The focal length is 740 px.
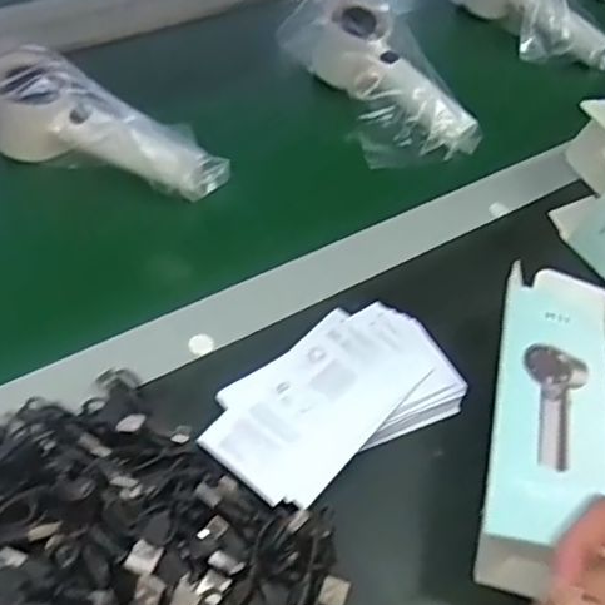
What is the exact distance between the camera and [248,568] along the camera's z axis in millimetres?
348

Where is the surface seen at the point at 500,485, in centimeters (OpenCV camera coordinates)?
(9.5, 8.8, 35.5)

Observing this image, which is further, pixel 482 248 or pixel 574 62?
pixel 574 62

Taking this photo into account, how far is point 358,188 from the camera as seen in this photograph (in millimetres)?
606

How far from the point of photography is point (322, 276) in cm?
50.7

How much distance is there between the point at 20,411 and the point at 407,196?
0.348 m

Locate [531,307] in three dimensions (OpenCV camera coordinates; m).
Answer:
(0.136, 0.003, 0.437)

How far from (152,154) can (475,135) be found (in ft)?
0.861

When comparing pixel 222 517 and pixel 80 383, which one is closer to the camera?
pixel 222 517

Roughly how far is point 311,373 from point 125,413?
104mm

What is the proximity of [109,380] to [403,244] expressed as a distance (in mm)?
228

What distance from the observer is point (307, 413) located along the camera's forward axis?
1.323ft

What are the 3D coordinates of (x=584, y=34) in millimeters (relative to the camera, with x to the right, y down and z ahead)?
(265, -252, 688)

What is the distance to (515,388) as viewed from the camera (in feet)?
1.290

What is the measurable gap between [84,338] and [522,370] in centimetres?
39.8

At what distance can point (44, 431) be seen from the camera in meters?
0.381

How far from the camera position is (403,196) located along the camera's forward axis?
0.603 metres

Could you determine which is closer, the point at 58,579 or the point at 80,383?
the point at 58,579

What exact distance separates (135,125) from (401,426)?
0.272m

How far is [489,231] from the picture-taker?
541 millimetres

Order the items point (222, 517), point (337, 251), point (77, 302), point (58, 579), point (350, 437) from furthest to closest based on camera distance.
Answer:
point (77, 302) > point (337, 251) > point (350, 437) > point (222, 517) > point (58, 579)

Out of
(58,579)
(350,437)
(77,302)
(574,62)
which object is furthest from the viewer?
(574,62)

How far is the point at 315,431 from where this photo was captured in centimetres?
39.8
